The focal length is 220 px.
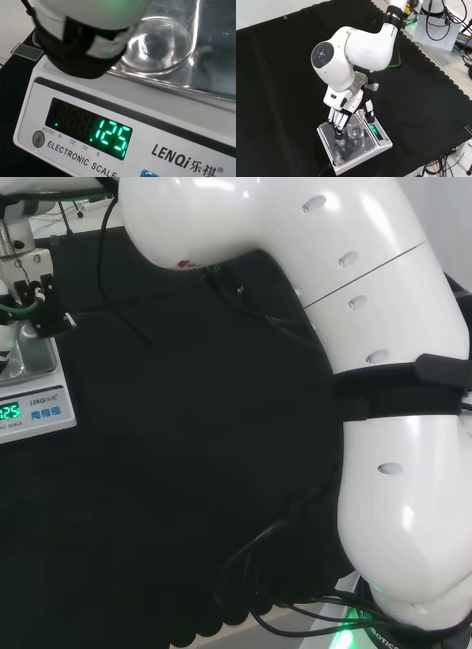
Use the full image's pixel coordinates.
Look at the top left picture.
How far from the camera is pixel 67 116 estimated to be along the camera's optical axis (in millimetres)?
176

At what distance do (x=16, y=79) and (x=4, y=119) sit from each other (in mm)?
51

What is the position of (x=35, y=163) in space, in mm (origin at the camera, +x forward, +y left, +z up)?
(206, 75, -68)

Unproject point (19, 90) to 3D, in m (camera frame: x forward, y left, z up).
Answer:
(0.256, 0.112, -0.002)

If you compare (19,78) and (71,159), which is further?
(19,78)

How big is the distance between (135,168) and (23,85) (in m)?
0.170

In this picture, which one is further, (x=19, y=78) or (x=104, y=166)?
(x=19, y=78)

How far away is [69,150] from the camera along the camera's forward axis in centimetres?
17.3

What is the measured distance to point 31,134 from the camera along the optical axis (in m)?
0.189

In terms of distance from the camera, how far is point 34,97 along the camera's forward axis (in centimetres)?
18.8

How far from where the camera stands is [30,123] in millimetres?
189

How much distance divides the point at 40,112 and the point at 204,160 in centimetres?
12.8

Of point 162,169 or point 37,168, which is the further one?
point 37,168

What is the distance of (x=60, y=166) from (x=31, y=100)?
0.060 meters

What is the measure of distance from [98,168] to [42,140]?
0.054m

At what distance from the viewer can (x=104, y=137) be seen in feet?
0.537

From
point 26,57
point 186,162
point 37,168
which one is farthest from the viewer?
point 26,57

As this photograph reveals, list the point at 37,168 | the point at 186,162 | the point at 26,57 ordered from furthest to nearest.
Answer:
the point at 26,57, the point at 37,168, the point at 186,162

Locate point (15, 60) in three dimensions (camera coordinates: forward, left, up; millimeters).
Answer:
(282, 129, 36)

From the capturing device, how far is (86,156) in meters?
0.167

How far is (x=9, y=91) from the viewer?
257 millimetres

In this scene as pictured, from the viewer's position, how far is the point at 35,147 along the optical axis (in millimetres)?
186

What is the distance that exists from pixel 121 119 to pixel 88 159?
4.0cm
